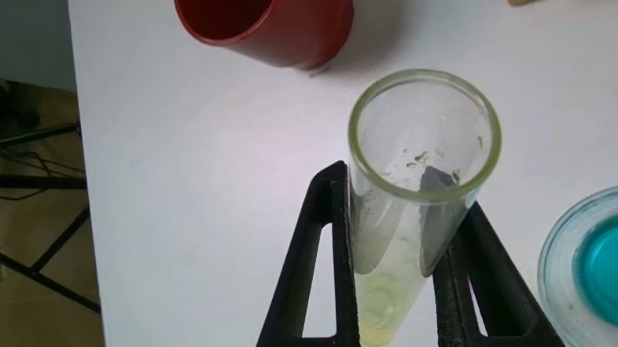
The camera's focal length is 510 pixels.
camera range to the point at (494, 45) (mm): 302
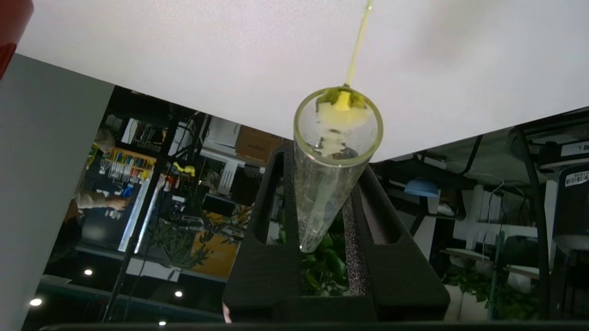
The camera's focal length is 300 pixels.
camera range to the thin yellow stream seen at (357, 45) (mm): 201
